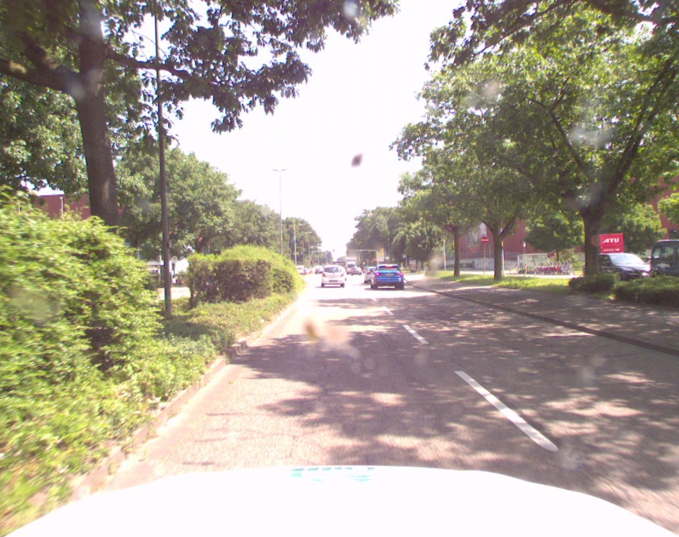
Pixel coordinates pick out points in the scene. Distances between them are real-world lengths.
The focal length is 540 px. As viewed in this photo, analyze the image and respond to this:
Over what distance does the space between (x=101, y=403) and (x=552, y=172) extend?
17.5 metres

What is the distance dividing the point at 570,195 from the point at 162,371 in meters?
18.5

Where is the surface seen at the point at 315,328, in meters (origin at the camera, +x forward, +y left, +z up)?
(12.97, 0.59, -1.41)

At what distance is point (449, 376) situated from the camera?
719cm

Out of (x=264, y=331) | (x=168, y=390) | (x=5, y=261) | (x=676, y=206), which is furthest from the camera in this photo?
(x=676, y=206)

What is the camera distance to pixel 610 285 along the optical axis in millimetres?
18667

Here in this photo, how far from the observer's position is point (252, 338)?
1100cm

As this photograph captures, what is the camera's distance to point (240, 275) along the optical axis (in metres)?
17.8

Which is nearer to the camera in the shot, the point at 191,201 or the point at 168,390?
the point at 168,390

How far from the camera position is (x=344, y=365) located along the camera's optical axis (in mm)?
8015

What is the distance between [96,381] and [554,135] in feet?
52.4

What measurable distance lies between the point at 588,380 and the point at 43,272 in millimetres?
6291

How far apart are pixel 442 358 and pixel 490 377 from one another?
4.93ft

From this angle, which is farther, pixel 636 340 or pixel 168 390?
pixel 636 340

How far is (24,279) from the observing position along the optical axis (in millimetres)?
4228

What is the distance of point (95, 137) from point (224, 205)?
52.8m

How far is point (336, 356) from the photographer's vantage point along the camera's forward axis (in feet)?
28.9

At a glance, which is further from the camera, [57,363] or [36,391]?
[57,363]

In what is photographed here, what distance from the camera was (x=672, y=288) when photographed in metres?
13.6

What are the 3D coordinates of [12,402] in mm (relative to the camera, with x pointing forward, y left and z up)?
(4012, 2485, -1006)

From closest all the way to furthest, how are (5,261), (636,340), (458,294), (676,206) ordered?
1. (5,261)
2. (636,340)
3. (458,294)
4. (676,206)

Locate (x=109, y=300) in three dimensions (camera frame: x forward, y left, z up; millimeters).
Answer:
(5763, 2511, -342)

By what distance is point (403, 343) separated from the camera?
33.8ft
